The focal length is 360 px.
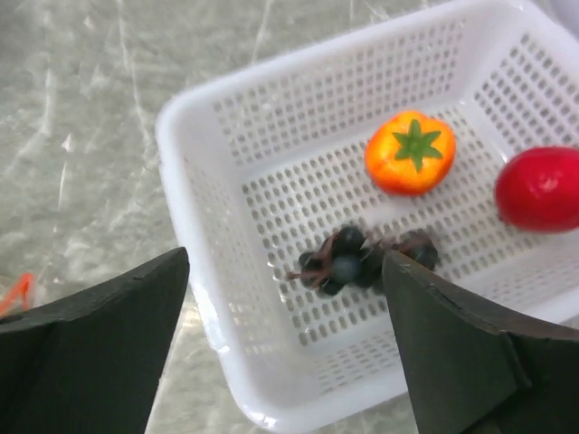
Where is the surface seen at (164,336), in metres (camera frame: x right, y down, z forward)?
(-0.047, 0.043, 0.126)

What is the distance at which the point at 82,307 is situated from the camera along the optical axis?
85 millimetres

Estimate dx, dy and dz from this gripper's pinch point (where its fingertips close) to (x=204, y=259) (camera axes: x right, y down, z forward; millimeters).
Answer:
(-56, 11, 88)

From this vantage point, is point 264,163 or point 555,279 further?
point 264,163

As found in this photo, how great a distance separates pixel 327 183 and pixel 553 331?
0.305 m

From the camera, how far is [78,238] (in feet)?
1.190

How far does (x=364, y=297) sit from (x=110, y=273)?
246mm

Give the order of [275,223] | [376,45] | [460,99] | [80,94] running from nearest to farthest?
[376,45] < [275,223] < [460,99] < [80,94]

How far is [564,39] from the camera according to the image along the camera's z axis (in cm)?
29.2

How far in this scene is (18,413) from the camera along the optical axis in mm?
65

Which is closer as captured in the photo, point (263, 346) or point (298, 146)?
point (263, 346)

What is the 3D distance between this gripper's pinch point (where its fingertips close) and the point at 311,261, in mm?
168

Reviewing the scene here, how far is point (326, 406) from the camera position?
0.203m

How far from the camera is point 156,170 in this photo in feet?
1.271

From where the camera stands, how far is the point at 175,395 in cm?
30.4

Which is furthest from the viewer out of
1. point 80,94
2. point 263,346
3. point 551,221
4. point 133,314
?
point 80,94

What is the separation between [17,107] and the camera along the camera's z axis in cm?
43.1

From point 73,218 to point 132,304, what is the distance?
12.92 inches

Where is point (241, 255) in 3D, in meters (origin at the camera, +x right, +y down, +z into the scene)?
(-0.047, 0.034, 0.305)

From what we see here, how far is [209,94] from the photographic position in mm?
288

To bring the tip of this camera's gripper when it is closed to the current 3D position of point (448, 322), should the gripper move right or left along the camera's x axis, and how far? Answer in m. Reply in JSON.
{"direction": "right", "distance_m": 0.043}

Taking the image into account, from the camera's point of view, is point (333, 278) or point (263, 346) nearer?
point (263, 346)

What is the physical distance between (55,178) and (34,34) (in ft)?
0.778

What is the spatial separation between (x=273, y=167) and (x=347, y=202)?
0.284 ft

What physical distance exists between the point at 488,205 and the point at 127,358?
347 mm

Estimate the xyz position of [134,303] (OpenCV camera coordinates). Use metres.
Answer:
(-0.047, 0.026, 0.103)

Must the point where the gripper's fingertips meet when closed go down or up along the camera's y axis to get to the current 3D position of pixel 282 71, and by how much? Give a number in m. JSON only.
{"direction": "up", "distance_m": 0.139}
